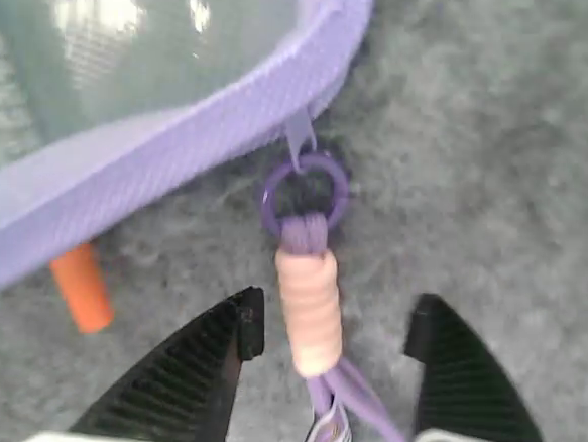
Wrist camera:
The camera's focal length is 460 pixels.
[request] Along the viewing direction, how far away is the point at 213,186? Round it.
[reply] 13 cm
[request] I'd like the distance from the camera to the point at 215,222. Round it.
[reply] 14 cm
[request] How far away does the point at 271,171 sit from the point where this was shot? Round it.
[reply] 13 cm
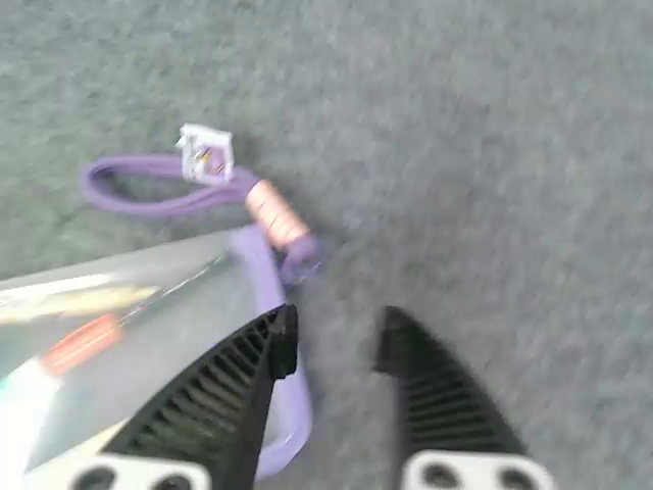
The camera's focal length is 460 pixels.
[request] Along the viewing direction, how far away is the point at 197,198? Round it.
[reply] 25 cm
[request] I'd like the distance from the camera to the point at 348,94. Round it.
[reply] 28 cm
[request] How far away does the point at 481,115 sit from the point where this was shot? Round it.
[reply] 29 cm
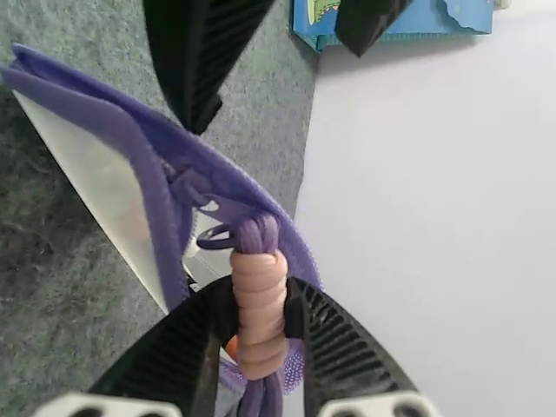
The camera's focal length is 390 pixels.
[request] Along the viewing direction, how far away is the point at 28,268? Round it.
[reply] 26 cm
[request] I'd like the distance from the camera to the point at 399,109. Round it.
[reply] 47 cm
[request] How far away does the point at 316,157 sit from the point where this was shot? Round it.
[reply] 52 cm
